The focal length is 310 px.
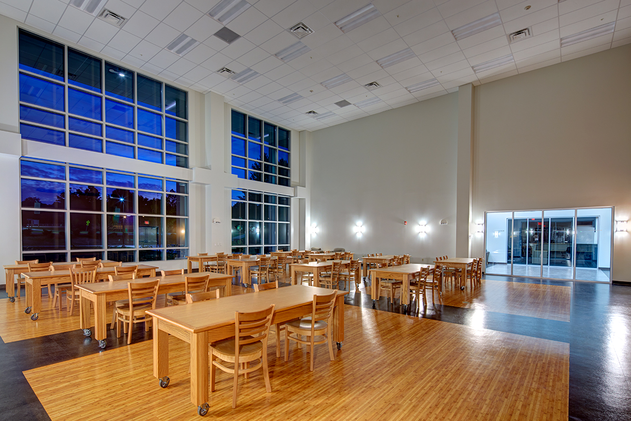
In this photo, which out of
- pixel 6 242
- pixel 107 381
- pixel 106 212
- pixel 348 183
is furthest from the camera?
pixel 348 183

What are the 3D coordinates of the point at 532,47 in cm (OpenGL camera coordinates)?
(662, 497, -949)

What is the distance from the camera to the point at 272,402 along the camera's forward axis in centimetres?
286

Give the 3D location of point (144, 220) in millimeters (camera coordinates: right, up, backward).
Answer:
(-6178, -351, -11258)

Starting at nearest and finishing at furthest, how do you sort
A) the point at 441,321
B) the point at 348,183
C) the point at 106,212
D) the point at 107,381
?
the point at 107,381, the point at 441,321, the point at 106,212, the point at 348,183

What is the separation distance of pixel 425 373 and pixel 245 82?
11.2 metres

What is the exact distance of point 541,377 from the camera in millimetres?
3430

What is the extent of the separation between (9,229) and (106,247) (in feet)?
7.96

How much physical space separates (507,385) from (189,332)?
3.22 m

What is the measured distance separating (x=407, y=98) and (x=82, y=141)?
39.5 feet

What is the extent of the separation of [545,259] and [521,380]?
31.5ft

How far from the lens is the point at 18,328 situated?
195 inches

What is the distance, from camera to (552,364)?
12.4ft

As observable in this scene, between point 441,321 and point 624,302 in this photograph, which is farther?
point 624,302

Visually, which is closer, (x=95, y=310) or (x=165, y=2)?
(x=95, y=310)

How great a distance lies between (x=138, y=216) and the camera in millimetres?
11102

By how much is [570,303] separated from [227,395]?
306 inches

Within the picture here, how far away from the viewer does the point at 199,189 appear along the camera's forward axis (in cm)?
1279

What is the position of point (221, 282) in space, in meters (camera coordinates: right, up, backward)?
(-1.73, -1.33, -5.74)

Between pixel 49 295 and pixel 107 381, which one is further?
pixel 49 295

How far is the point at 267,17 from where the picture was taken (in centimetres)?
798

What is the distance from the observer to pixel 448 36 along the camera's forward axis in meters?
8.77

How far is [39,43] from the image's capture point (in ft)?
29.6
